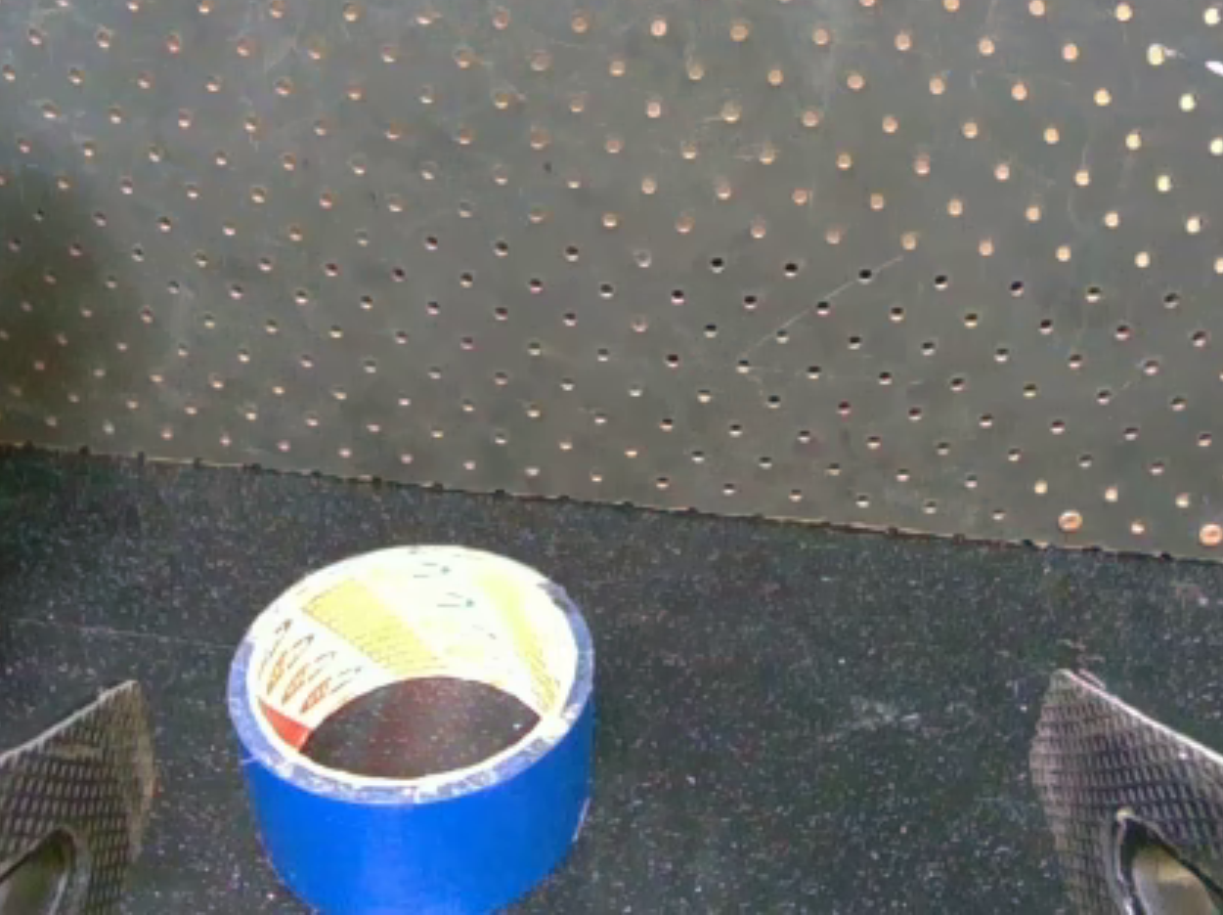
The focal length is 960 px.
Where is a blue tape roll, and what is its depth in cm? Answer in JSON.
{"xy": [414, 805], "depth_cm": 20.4}
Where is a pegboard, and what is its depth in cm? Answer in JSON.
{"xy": [840, 209], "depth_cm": 32.0}
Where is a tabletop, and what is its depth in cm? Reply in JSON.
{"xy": [895, 696], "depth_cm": 29.2}
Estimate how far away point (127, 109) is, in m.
0.349
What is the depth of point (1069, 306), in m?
0.323
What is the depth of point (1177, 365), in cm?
32.6
